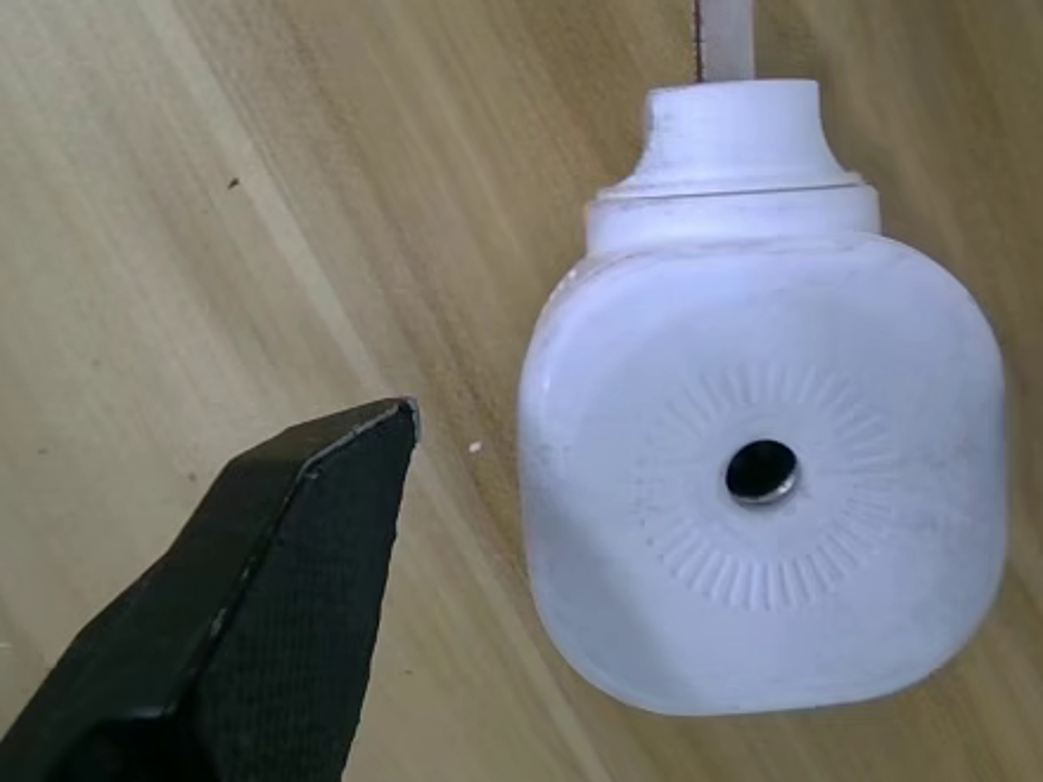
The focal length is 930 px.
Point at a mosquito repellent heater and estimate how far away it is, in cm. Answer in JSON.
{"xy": [757, 468], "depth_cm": 9.3}
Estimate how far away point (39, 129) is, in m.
0.119
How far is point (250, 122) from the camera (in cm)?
12.0
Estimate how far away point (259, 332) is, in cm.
12.5
